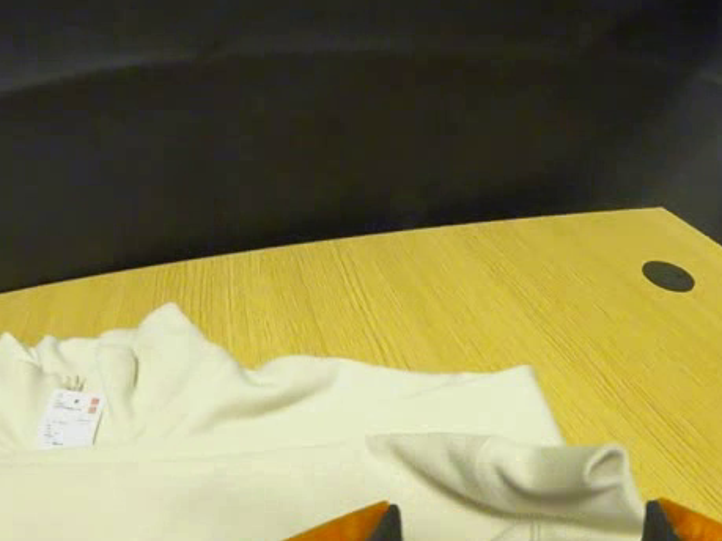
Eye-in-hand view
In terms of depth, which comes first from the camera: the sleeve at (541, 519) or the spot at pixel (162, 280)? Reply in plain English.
Pretty sure it's the sleeve at (541, 519).
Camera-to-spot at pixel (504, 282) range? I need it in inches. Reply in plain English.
Looks like 14.5 inches.
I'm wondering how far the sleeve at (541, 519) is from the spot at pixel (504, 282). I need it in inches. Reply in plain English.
They're about 8.7 inches apart.
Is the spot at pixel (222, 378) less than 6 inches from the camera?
No.
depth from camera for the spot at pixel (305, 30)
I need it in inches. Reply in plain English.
13.5 inches, roughly.
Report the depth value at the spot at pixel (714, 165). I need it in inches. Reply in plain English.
20.5 inches or so.
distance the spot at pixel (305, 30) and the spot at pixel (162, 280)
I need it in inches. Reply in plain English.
My estimate is 9.1 inches.
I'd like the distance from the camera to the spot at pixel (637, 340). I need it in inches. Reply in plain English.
11.9 inches from the camera.
